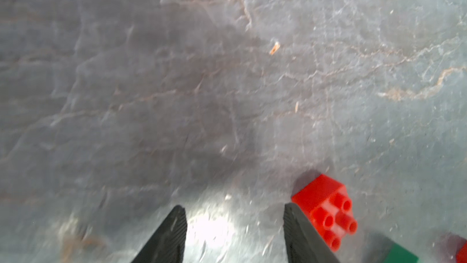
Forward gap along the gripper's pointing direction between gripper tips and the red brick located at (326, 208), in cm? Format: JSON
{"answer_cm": 2.1}

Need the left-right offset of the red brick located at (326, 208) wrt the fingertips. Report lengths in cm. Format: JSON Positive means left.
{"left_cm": -6.0}

